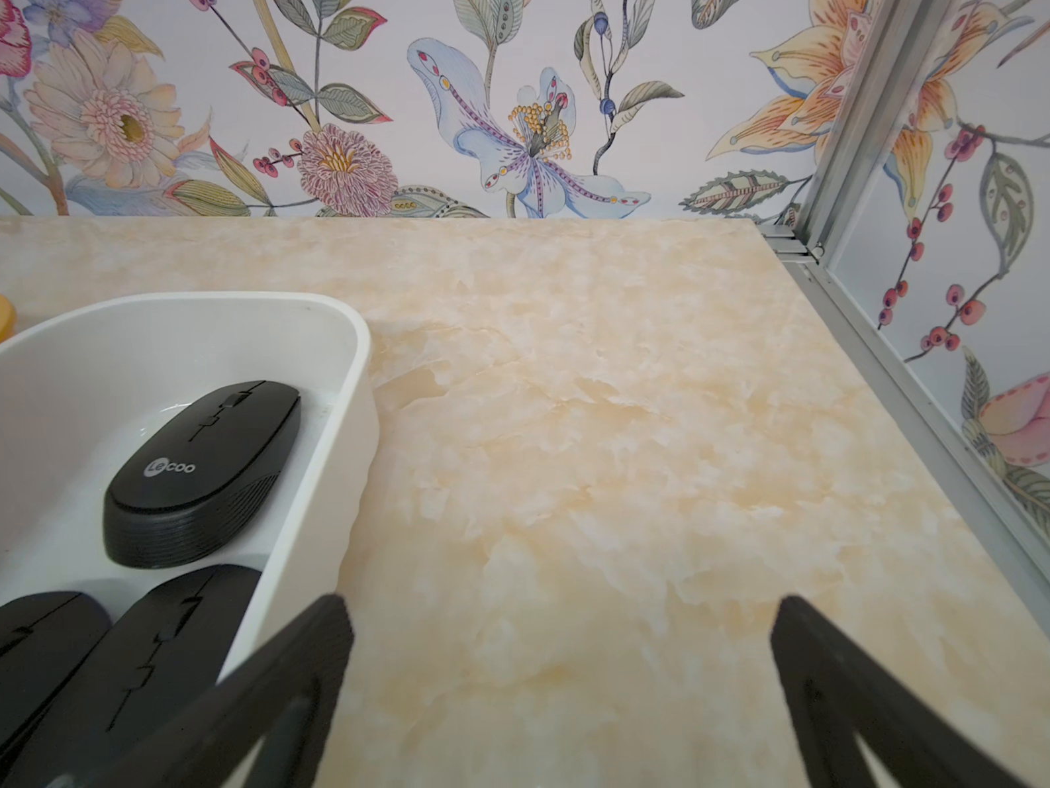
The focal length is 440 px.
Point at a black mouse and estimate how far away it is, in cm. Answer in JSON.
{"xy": [185, 494], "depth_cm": 18.7}
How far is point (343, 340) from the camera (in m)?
0.225
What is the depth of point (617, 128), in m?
0.409
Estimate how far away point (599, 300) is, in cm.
34.2
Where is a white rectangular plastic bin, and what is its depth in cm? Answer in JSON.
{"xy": [53, 408], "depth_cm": 21.4}
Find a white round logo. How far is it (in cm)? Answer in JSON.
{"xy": [159, 463], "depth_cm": 19.4}
